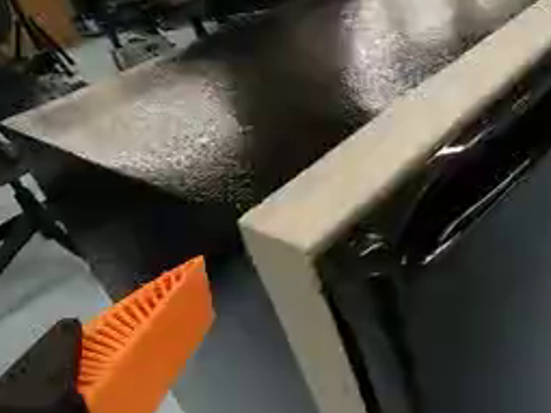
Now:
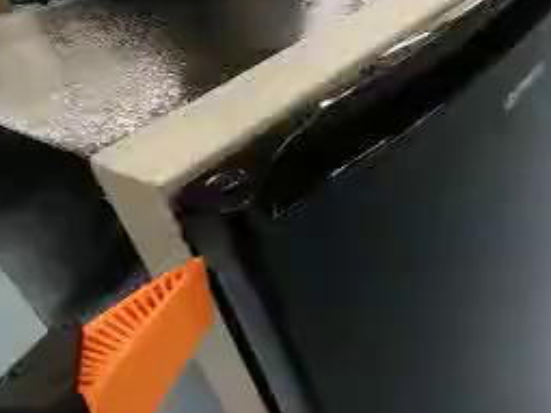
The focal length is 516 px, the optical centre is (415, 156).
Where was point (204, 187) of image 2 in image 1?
[346, 250]
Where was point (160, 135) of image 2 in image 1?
[296, 198]
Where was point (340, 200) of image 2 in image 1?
[458, 256]
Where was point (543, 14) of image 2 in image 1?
out of view
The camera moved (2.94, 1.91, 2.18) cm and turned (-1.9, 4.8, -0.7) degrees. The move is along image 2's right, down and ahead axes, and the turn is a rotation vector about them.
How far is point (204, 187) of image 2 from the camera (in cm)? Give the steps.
Same point in image 1: (346, 250)
Lens distortion: small
Without the rotation = (346, 250) rotated by (1.9, -4.8, 0.7) degrees = (301, 233)
Parallax in x = 301 - 204 = 97 px
Pixels from centre = 301 - 415 = -114 px
Depth = (focal length * move right - pixels from centre * move ahead) / parallax = (516 * 2.94 - (-114) * 2.18) / 97 = (1517.04 - (-248.52)) / 97 = 1765.56 / 97 = 18.2 cm
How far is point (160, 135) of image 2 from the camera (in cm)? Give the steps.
Same point in image 1: (296, 198)
Lens distortion: small
Without the rotation = (296, 198) rotated by (1.9, -4.8, 0.7) degrees = (249, 180)
Parallax in x = 249 - 160 = 89 px
Pixels from centre = 249 - 415 = -166 px
Depth = (focal length * move right - pixels from centre * move ahead) / parallax = (516 * 2.94 - (-166) * 2.18) / 89 = (1517.04 - (-361.88)) / 89 = 1878.92 / 89 = 21.1 cm
